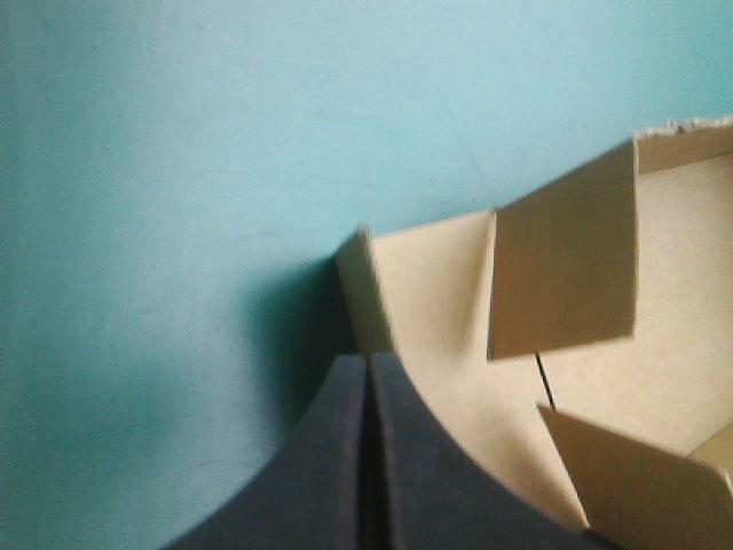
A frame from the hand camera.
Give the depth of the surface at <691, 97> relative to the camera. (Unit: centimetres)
Maybe 42.9 cm.
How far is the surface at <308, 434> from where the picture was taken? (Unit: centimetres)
That's 8.5 cm.
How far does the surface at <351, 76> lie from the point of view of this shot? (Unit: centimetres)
30.7 cm from the camera.
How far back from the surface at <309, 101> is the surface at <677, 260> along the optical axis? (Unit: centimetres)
My estimate is 8.7 cm.
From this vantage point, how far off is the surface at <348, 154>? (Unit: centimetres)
29.8 cm.
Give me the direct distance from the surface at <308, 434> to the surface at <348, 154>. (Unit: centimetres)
Just about 22.6 cm.
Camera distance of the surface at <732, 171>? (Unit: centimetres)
Its depth is about 42.1 cm.
